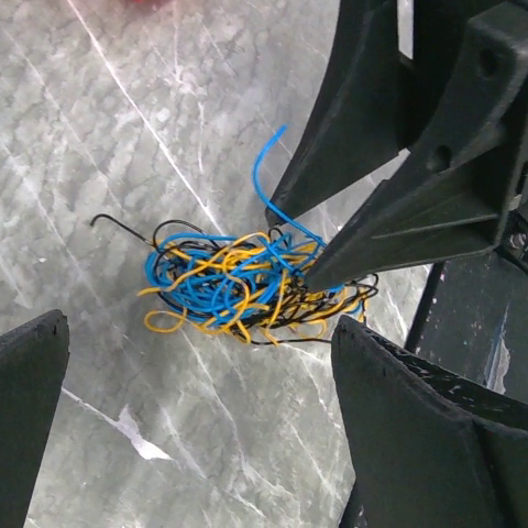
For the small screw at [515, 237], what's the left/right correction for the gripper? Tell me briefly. Just about 23.2 centimeters to the right.
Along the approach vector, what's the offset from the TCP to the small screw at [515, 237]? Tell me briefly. That'd be 16.8 centimeters.
